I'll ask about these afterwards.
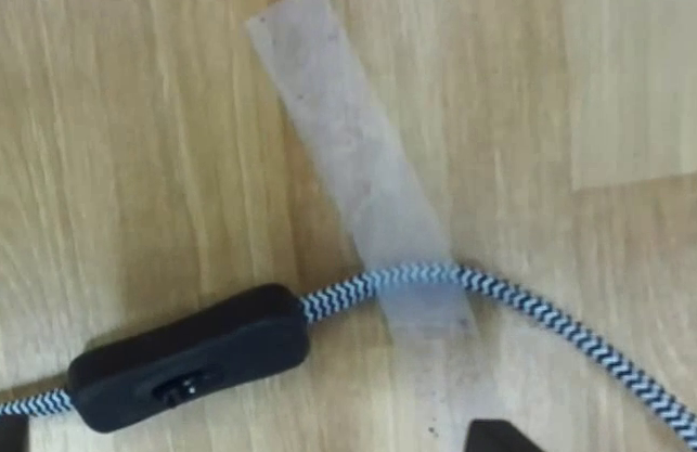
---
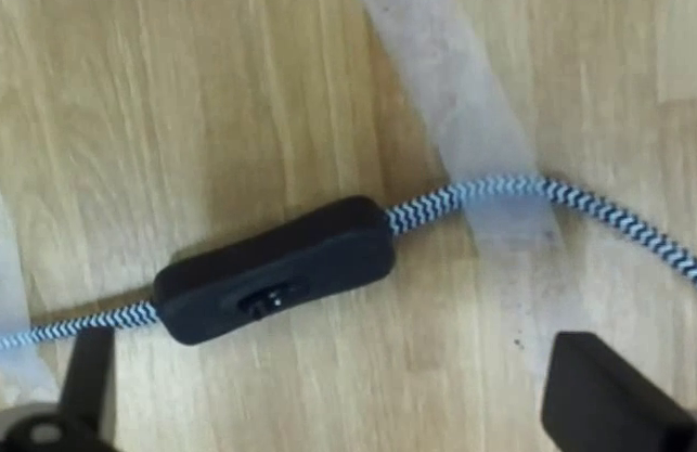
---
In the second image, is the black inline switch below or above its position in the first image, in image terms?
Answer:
above
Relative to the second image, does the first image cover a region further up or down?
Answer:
up
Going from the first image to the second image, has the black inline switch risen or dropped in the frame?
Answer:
risen
